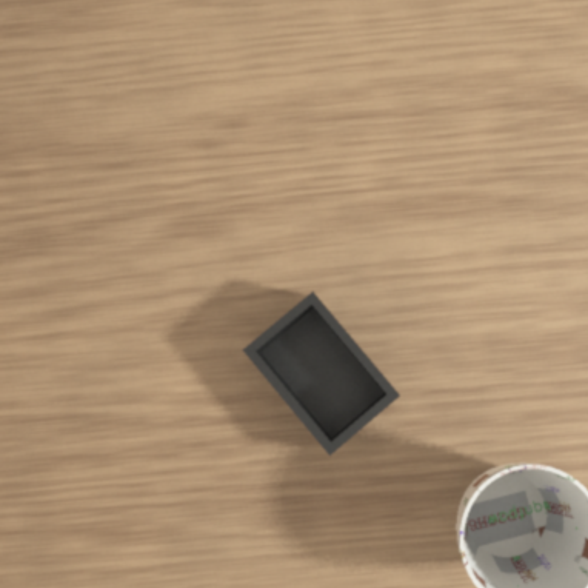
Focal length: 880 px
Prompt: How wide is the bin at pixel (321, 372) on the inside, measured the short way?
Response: 4.5 cm

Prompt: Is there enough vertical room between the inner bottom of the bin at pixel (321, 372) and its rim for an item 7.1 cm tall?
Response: no

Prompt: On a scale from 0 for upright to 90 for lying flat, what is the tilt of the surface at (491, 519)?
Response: 90°

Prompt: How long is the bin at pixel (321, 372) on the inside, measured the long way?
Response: 7.2 cm

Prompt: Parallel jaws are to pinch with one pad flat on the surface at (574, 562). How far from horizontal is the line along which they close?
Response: 7°

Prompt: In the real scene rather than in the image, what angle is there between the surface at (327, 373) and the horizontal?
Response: 0°

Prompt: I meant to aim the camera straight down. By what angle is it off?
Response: 6°

